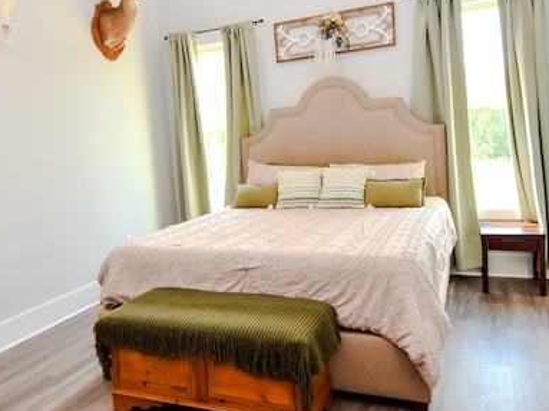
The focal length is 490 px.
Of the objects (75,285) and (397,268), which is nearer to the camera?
(397,268)

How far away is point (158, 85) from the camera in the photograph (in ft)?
16.2

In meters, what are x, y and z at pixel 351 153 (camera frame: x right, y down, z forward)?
(0.67, -0.45, 4.21)

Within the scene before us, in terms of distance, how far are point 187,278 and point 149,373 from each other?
0.54 meters

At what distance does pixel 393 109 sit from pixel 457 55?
0.64 m

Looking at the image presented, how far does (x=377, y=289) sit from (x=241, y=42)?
10.1ft

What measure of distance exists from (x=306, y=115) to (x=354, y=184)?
93cm

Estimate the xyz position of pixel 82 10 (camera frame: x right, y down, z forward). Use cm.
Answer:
(-156, -159, 399)

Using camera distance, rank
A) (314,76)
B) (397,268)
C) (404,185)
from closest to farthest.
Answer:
(397,268) → (404,185) → (314,76)

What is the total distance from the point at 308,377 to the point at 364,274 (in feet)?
1.78

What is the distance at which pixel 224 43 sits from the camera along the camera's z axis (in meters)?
4.57

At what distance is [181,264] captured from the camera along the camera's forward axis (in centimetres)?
269

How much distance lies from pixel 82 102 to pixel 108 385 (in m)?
2.30

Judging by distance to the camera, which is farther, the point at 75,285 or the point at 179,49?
the point at 179,49

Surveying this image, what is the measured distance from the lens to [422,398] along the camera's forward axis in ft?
7.18

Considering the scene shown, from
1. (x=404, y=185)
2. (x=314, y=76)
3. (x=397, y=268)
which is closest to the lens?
(x=397, y=268)

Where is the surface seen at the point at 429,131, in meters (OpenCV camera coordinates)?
(1.25, -0.60, 3.93)

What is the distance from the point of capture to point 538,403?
2.22m

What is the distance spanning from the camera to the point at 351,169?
12.7ft

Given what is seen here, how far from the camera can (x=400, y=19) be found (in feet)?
13.1

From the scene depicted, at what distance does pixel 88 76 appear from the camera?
4.04m

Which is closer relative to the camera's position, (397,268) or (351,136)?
(397,268)

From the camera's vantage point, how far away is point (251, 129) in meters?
4.65
